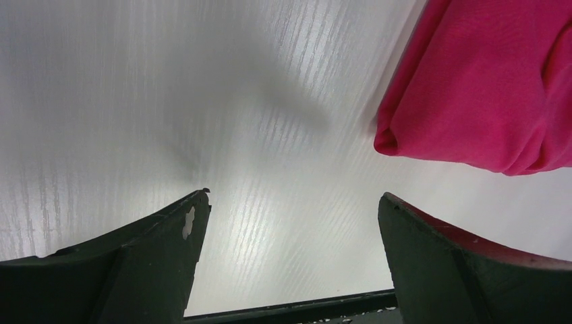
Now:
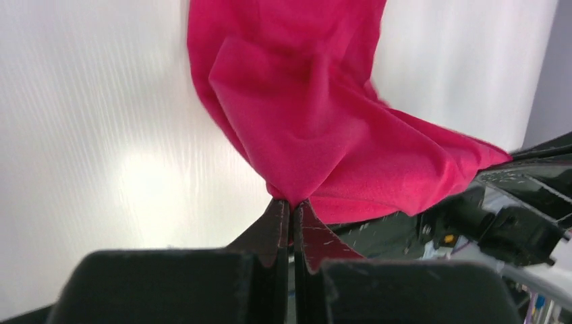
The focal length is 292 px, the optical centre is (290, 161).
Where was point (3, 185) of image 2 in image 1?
[85, 213]
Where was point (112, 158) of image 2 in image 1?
[223, 205]
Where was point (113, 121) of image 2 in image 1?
[244, 165]
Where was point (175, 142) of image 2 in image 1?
[301, 200]
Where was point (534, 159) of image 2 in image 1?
moved
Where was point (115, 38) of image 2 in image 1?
[298, 61]
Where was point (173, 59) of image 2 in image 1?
[353, 104]
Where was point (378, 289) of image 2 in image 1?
on the gripper
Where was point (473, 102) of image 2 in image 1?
out of view
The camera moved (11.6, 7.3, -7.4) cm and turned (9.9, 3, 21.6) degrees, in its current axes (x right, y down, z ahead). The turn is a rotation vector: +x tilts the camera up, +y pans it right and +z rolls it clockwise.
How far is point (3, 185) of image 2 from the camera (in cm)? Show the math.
In image 1: (85, 213)
Lens distortion: small
With the camera's turn undone = (85, 213) rotated by (-9.9, -3, -21.6) degrees = (93, 354)
Shift in y = 354 - 185 = 169 px
Pixels from centre = 354 - 161 = 193 px
Depth = (focal length * move down - pixels from centre * move ahead) / shift = (292 * 7.3 - 193 * (-7.4)) / 169 = (2131.6 - (-1428.2)) / 169 = 3559.8 / 169 = 21.1 cm
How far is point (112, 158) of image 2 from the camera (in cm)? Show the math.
In image 1: (223, 205)
Lens distortion: small
With the camera's turn undone = (223, 205) rotated by (-9.9, -3, -21.6) degrees = (235, 285)
Shift in y = 285 - 158 = 127 px
Pixels from centre = 285 - 161 = 124 px
Depth = (focal length * move down - pixels from centre * move ahead) / shift = (292 * 7.3 - 124 * (-7.4)) / 127 = (2131.6 - (-917.6)) / 127 = 3049.2 / 127 = 24.0 cm
